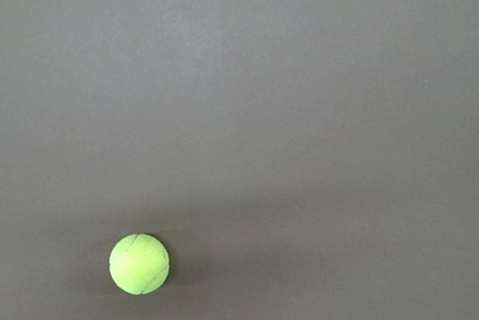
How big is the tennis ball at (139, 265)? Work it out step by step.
Actual size ~ 6.5 cm
Edges: (139, 233), (139, 295)
Size in pixels = 295 - 233 = 62 px
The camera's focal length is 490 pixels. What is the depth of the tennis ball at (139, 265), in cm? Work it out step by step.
Depth = focal length * actual size / size in pixels = 490 * 6.5 / 62 = 51.4 cm
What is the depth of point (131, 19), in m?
0.515
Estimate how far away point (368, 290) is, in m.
0.560
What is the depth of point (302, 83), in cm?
52.5
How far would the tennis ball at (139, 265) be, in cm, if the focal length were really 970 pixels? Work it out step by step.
Depth = focal length * actual size / size in pixels = 970 * 6.5 / 62 = 101.7 cm
